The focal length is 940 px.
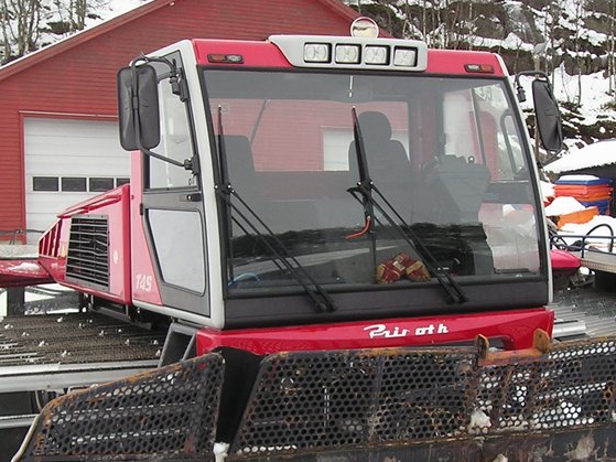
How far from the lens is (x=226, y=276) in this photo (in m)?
4.30

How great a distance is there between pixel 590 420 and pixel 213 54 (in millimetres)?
2453

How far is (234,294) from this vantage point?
4.28m

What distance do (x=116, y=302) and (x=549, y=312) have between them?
9.23 feet

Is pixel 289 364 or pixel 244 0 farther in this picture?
pixel 244 0

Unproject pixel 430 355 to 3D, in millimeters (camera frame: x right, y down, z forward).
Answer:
(509, 518, 3881)

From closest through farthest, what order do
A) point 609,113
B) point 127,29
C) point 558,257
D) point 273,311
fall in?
point 273,311
point 558,257
point 127,29
point 609,113

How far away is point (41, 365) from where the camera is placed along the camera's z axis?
15.1 ft

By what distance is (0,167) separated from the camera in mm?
21279

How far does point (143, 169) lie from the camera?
5183mm

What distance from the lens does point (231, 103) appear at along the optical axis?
4.57 meters

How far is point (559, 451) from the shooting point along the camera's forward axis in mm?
3999

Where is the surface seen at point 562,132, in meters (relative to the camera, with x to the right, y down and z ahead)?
(1.41, -0.54, 5.20)

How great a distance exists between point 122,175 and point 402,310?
58.5 feet

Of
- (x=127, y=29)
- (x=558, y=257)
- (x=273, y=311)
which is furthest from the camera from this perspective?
(x=127, y=29)

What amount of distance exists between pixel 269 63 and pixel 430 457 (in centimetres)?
206

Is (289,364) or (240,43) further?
(240,43)

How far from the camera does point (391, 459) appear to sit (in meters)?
3.81

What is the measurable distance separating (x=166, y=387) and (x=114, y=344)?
1.88 metres

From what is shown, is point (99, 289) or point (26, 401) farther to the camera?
point (99, 289)

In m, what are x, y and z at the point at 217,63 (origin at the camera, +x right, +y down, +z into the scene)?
(-0.43, -0.80, 4.61)

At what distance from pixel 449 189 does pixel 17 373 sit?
7.42 feet

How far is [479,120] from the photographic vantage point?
16.5 ft
